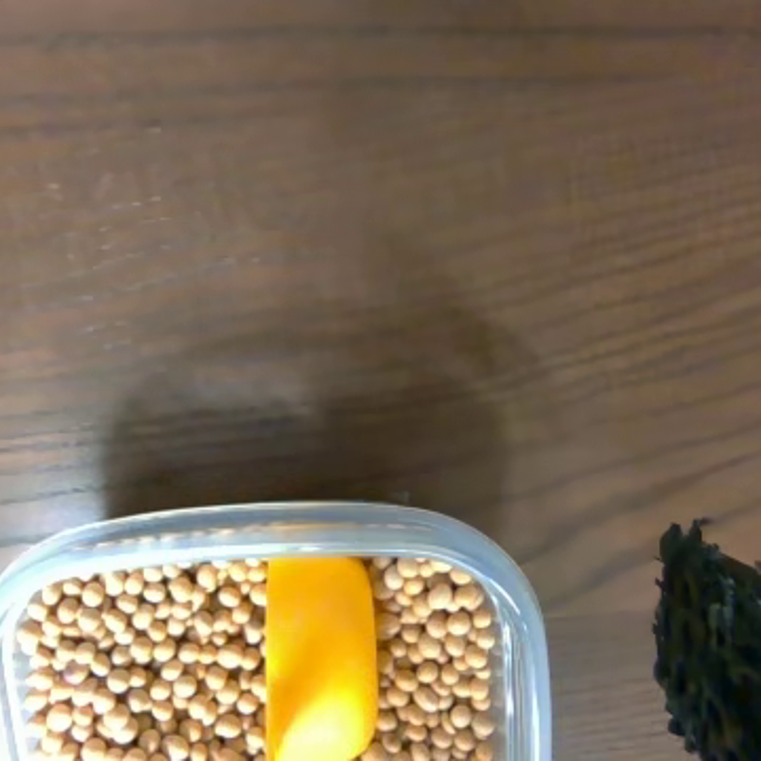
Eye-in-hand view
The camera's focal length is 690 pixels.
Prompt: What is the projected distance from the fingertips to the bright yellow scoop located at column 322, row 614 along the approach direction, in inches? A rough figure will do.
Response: Still 3 inches.

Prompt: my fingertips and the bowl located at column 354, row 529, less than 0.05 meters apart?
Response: No

